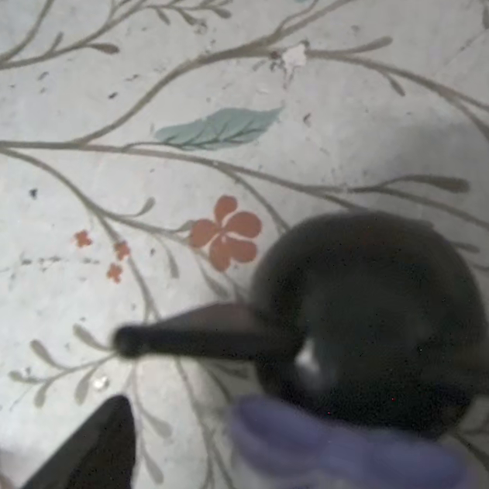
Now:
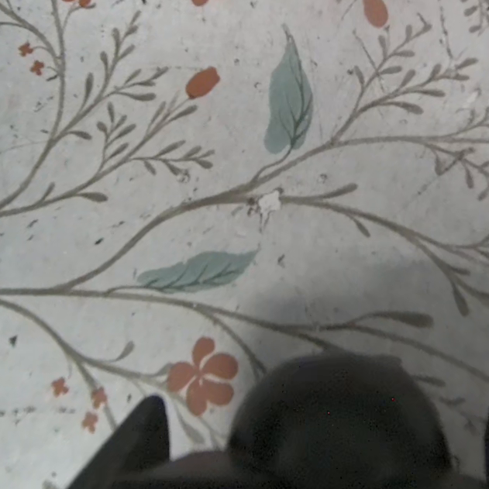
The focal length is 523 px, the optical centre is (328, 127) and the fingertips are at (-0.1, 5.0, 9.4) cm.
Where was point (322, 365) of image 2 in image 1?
[348, 223]
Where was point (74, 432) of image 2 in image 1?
[100, 282]
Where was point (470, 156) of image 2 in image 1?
out of view
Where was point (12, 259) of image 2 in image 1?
[26, 112]
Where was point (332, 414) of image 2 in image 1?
[359, 274]
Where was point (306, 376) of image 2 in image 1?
[331, 234]
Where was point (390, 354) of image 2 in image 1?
[421, 218]
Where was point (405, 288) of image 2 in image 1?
[441, 152]
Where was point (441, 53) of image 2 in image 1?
out of view
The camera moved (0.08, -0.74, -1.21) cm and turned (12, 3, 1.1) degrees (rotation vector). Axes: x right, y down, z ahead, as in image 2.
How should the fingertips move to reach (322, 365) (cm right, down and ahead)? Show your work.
Same point in image 1: (348, 223)
Lens distortion: small, but non-square pixels can throw off triangulation
Estimated depth ≈ 8.6 cm
Right of the camera ≈ -0.1 cm
Down from the camera ≈ 3.6 cm
From the fingertips = (right, down, depth) − fingertips = (-0.1, 3.6, 8.6) − (-0.1, 5.0, 9.4) = (0.0, -1.4, -0.8) cm
Between the fingers? maybe
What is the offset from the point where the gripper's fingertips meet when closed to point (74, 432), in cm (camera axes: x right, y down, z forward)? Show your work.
Same point in image 1: (100, 282)
Lens distortion: small
With the camera's turn undone = (100, 282) rotated by (-12, -3, -1.1) degrees = (48, 423)
Shift in x = 48 − 74 = -26 px
Pixels from centre = 48 − 328 = -280 px
Depth = (focal length × move right − pixels from centre × move ahead) / shift = (523 × 0.08 − (-280) × (-1.21)) / (-26) = (41.84 − 338.8) / (-26) = -296.96 / (-26) = 11.4 cm
Right of the camera ≈ -5.5 cm
Down from the camera ≈ 6.3 cm
From the fingertips = (right, down, depth) − fingertips = (-5.5, 6.3, 11.4) − (-0.1, 5.0, 9.4) = (-5.4, 1.3, 2.0) cm
Between the fingers? no
